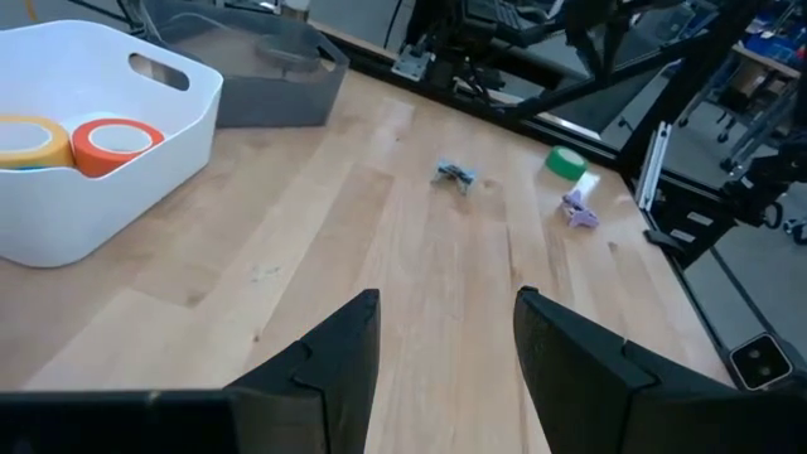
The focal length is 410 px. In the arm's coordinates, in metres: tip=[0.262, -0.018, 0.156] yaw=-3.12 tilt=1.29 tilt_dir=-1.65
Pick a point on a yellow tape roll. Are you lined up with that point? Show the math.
Yellow tape roll: pixel (34, 140)
Going straight down, the gripper lands: below the image
Offset right in the image ≈ -0.250 m
Offset up in the image ≈ 0.193 m
Image right, in the arm's axes = (cos(yaw), sin(yaw)) = (cos(-3.12), sin(-3.12)) = (-1.000, -0.022)
Image up, in the arm's axes = (-sin(yaw), cos(yaw)) = (0.022, -1.000)
Move = offset right × image right + offset up × image up = -0.250 × (-1.000, -0.022) + 0.193 × (0.022, -1.000) = (0.254, -0.188) m
Target = tip + move = (0.262, -0.018) + (0.254, -0.188) = (0.516, -0.206) m
Length of the move = √(0.254² + (-0.188)²) = 0.316 m
Lined up (within 0.02 m)? 0.316 ≥ 0.02, so no
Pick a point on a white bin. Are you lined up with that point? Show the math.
White bin: pixel (71, 82)
Going straight down, the gripper lands: below the image
Offset right in the image ≈ -0.276 m
Offset up in the image ≈ 0.277 m
Image right, in the arm's axes = (cos(yaw), sin(yaw)) = (cos(-3.12), sin(-3.12)) = (-1.000, -0.022)
Image up, in the arm's axes = (-sin(yaw), cos(yaw)) = (0.022, -1.000)
Move = offset right × image right + offset up × image up = -0.276 × (-1.000, -0.022) + 0.277 × (0.022, -1.000) = (0.282, -0.271) m
Target = tip + move = (0.262, -0.018) + (0.282, -0.271) = (0.544, -0.289) m
Length of the move = √(0.282² + (-0.271)²) = 0.391 m
Lined up (within 0.02 m)? 0.391 ≥ 0.02, so no
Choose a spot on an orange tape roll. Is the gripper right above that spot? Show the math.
Orange tape roll: pixel (110, 139)
Going straight down, the gripper lands: below the image
Offset right in the image ≈ -0.213 m
Offset up in the image ≈ 0.219 m
Image right, in the arm's axes = (cos(yaw), sin(yaw)) = (cos(-3.12), sin(-3.12)) = (-1.000, -0.022)
Image up, in the arm's axes = (-sin(yaw), cos(yaw)) = (0.022, -1.000)
Move = offset right × image right + offset up × image up = -0.213 × (-1.000, -0.022) + 0.219 × (0.022, -1.000) = (0.218, -0.214) m
Target = tip + move = (0.262, -0.018) + (0.218, -0.214) = (0.480, -0.232) m
Length of the move = √(0.218² + (-0.214)²) = 0.305 m
Lined up (within 0.02 m)? 0.305 ≥ 0.02, so no
